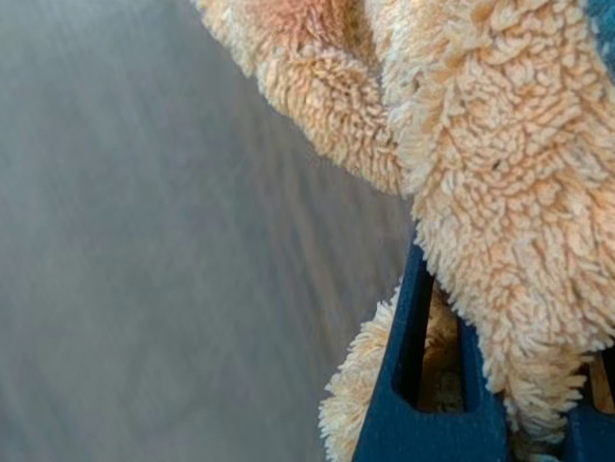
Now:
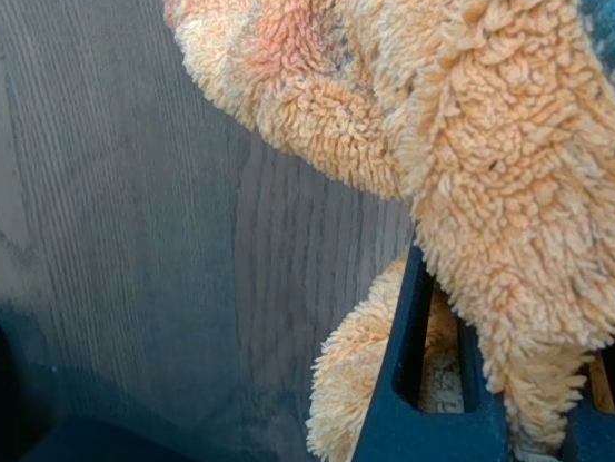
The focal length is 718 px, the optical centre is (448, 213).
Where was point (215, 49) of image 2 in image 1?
moved
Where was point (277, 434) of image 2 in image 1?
out of view
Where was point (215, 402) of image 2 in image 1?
out of view
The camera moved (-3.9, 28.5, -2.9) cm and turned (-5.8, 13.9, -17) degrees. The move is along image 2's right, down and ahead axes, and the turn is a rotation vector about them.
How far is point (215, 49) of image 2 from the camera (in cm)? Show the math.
Match in image 1: it moved, so can't triangulate
Depth by eye ≈ 13.3 cm
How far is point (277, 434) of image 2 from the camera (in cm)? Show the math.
Match in image 1: out of view, so can't triangulate
Depth by eye ≈ 50.5 cm
